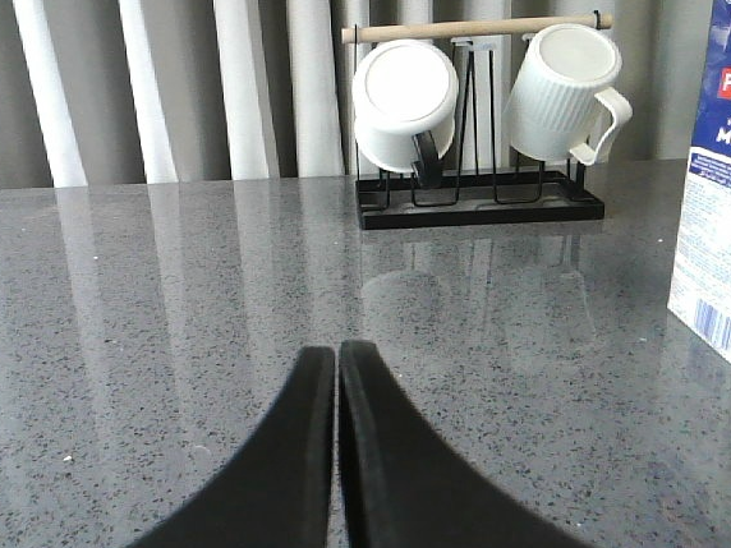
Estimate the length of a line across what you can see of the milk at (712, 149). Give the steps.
True size ≈ 19.2 cm
Edges: (712, 3), (712, 346)
Apparent size = 346 - 3 = 343 px
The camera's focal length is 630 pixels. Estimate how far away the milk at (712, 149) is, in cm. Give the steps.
Depth = focal length × true size / apparent size = 630 × 19.2 / 343 = 35.3 cm
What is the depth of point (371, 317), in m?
0.411
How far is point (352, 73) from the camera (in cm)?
71.4
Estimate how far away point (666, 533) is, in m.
0.239
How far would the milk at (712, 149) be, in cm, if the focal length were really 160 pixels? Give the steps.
Depth = focal length × true size / apparent size = 160 × 19.2 / 343 = 9.0 cm
